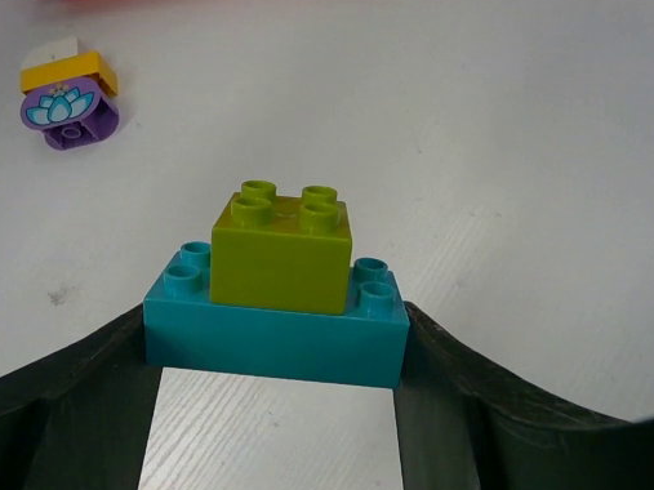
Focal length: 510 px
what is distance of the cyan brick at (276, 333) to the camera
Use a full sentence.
The range from the camera to the cyan brick at (276, 333) is 0.118 metres.
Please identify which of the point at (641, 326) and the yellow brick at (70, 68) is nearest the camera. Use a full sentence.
Between the point at (641, 326) and the yellow brick at (70, 68), the one that comes first in depth is the point at (641, 326).
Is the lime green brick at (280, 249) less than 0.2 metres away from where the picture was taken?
yes
